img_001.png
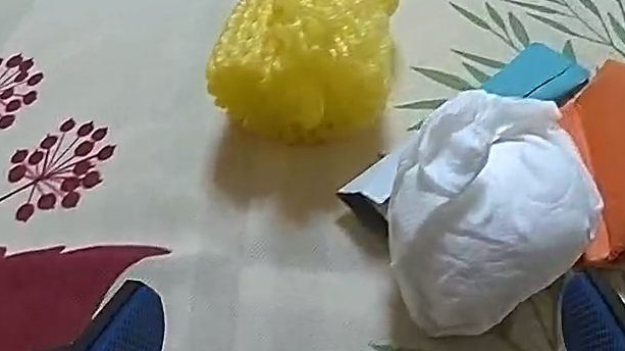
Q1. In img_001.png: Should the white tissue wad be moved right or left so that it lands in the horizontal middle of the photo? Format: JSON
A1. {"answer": "left"}

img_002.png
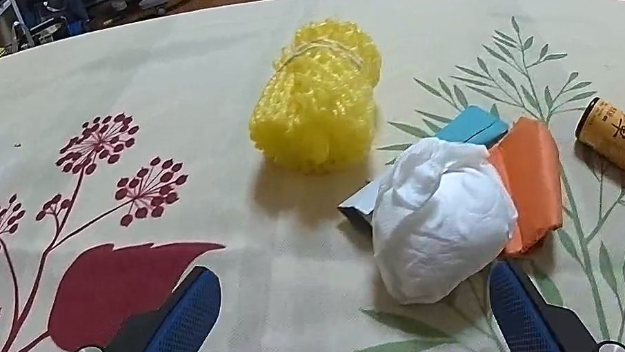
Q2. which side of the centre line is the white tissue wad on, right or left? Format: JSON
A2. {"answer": "right"}

